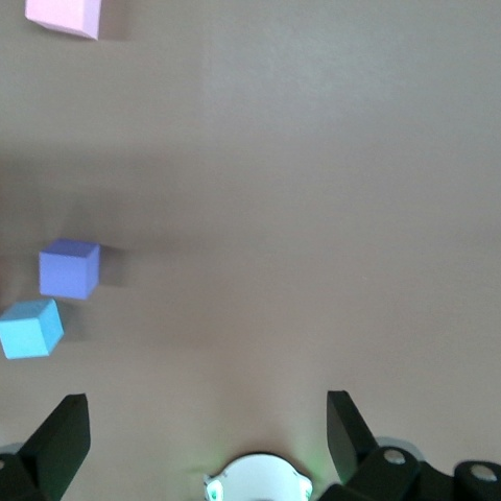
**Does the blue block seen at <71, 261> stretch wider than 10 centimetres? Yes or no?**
no

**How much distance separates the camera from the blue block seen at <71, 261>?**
about 522 millimetres

